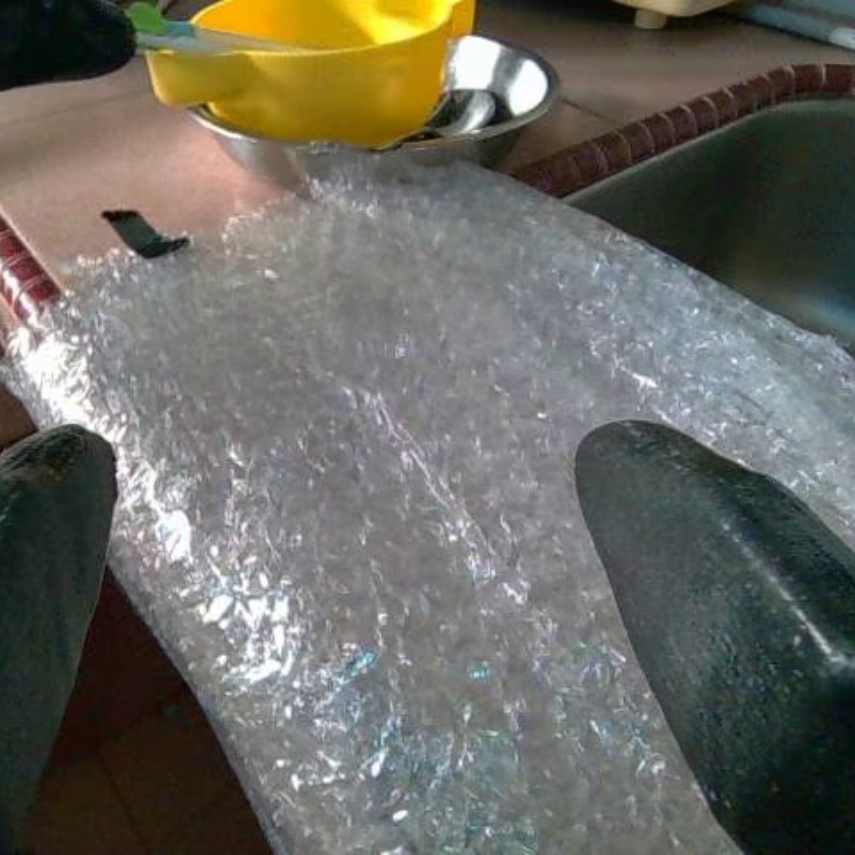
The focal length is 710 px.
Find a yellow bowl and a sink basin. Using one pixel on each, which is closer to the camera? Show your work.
Yellow bowl: pixel (362, 89), depth: about 27.6 cm
Sink basin: pixel (773, 203), depth: about 45.7 cm
Compare the depths: 27.6 < 45.7
Closer: yellow bowl
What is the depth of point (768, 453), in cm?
17.0
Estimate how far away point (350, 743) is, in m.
0.14
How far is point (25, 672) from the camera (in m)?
0.07
